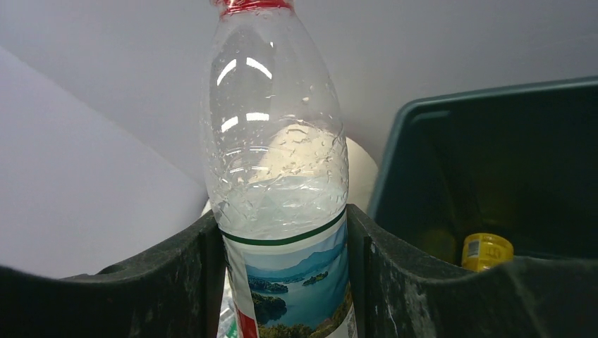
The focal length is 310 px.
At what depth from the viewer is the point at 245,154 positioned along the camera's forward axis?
0.371ft

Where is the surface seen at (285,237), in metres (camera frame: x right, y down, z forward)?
(-0.006, 0.023, 0.105)

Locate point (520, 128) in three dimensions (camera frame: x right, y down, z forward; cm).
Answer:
(21.3, -4.2, 29.4)

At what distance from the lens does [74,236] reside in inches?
28.47

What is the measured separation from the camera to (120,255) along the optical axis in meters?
0.807

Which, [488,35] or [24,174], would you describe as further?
[24,174]

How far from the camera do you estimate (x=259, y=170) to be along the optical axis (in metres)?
0.112

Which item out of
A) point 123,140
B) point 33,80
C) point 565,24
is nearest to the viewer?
point 565,24

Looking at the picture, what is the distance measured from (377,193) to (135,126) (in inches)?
28.46

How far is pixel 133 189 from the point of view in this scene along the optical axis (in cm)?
84.4

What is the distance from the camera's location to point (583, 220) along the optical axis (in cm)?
37.0

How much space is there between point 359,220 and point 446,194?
339 mm

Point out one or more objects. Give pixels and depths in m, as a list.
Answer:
- bin (486, 155): 0.339 m

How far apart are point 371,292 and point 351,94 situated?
1.360 feet

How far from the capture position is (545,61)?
0.347 meters

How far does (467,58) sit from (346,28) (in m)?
0.152

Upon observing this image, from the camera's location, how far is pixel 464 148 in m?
0.342

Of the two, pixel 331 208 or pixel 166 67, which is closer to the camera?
pixel 331 208
